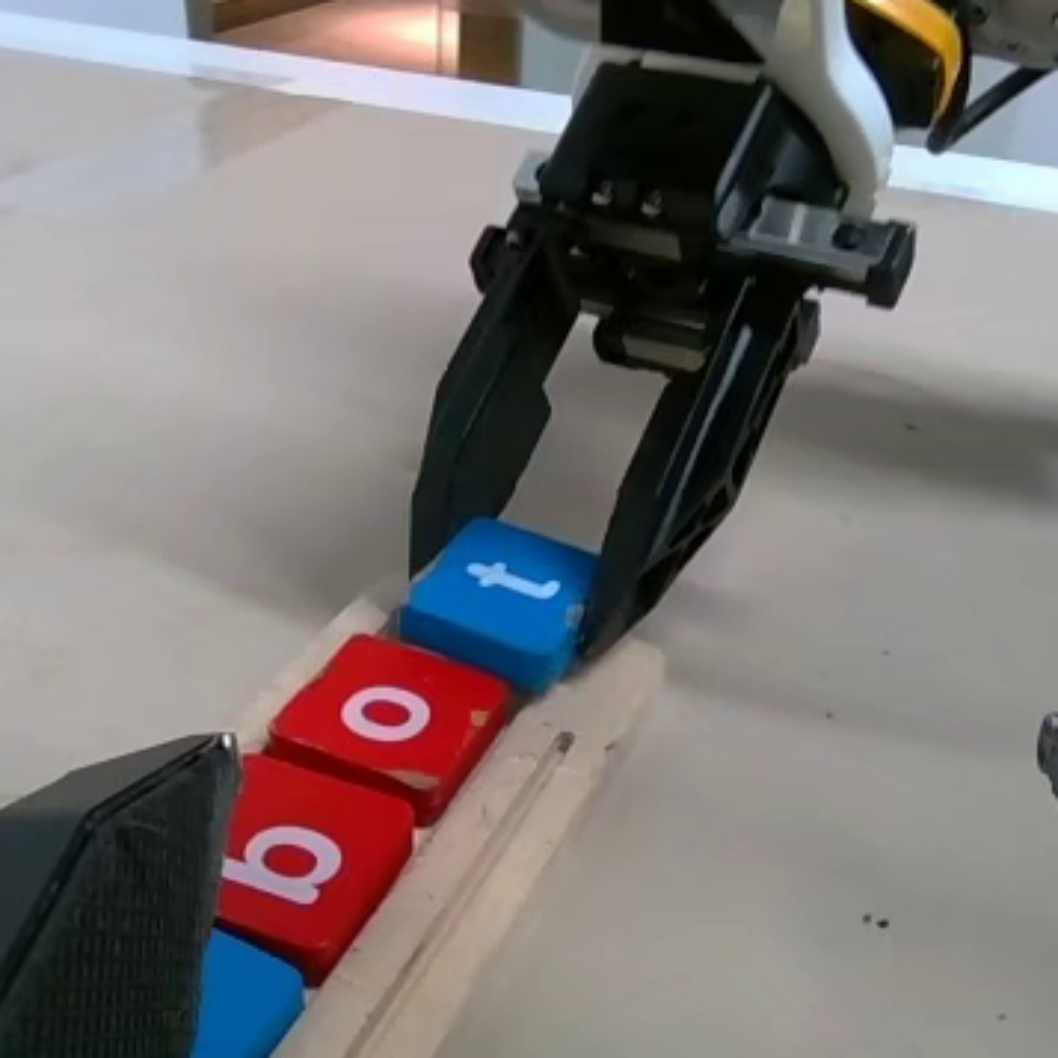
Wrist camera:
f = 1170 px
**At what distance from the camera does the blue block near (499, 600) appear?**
About 21.0 centimetres.

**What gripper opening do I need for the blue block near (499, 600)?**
About 3.0 centimetres.

